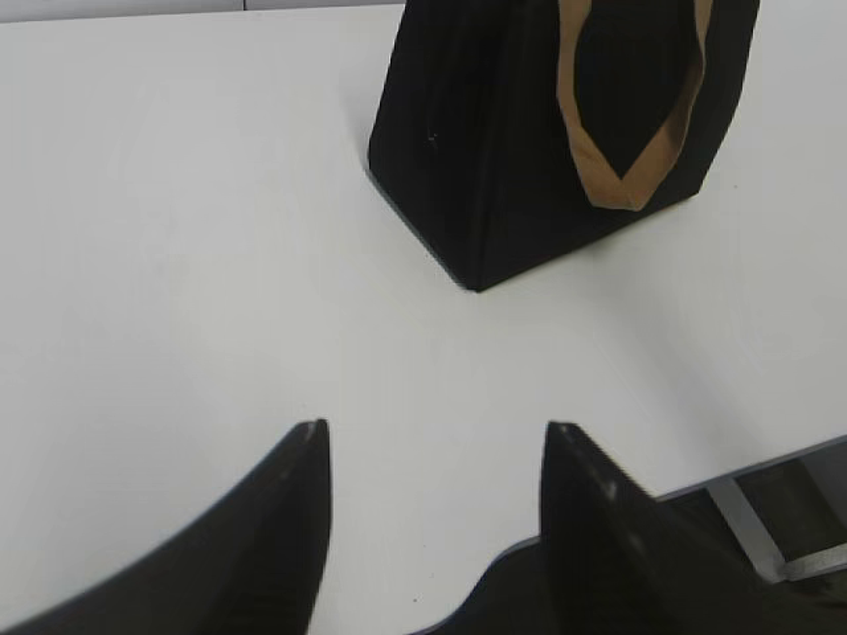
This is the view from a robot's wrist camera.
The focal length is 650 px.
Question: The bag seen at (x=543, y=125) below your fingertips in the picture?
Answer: No.

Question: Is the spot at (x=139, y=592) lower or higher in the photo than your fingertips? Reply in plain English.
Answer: In the photo, the spot at (x=139, y=592) appears lower than the fingertips.

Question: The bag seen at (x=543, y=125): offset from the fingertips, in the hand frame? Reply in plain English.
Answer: To land the fingertips on the bag seen at (x=543, y=125), translate the gripper 66mm right, 32mm up and 297mm forward.

